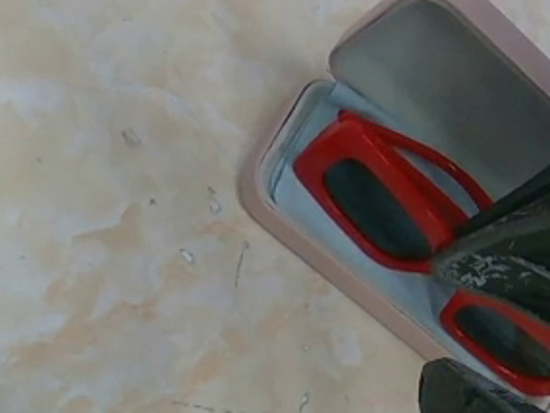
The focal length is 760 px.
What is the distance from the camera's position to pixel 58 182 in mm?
252

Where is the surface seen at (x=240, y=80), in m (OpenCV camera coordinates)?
(-0.015, -0.050, 0.310)

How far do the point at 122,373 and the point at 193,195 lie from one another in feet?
0.238

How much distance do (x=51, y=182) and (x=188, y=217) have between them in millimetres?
52

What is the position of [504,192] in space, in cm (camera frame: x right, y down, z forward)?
(9.3, -0.5, 32.1)

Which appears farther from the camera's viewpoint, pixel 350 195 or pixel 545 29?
pixel 545 29

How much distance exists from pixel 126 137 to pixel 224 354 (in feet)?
0.280

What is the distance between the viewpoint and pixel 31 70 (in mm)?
262

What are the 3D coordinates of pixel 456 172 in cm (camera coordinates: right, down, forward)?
(6.5, -1.1, 28.2)

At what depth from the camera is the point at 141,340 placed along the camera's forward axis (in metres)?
0.249

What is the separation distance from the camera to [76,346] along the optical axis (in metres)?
0.236

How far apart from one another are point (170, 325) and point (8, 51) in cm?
11.0

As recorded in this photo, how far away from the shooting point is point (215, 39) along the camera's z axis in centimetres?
31.0

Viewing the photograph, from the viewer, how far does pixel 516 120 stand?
28.6cm

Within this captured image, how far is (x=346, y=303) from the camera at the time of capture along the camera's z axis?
0.299 meters

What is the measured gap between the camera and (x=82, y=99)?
0.881 feet

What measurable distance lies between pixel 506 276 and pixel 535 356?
0.066 m

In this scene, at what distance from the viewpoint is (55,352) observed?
23.2 centimetres

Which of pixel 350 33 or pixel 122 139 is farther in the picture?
pixel 350 33

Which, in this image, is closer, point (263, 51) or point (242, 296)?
point (242, 296)

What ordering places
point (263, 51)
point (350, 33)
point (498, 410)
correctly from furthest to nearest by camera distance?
point (263, 51) > point (350, 33) > point (498, 410)

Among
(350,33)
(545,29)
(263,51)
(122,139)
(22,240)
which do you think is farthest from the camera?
(545,29)

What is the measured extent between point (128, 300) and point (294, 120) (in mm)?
99
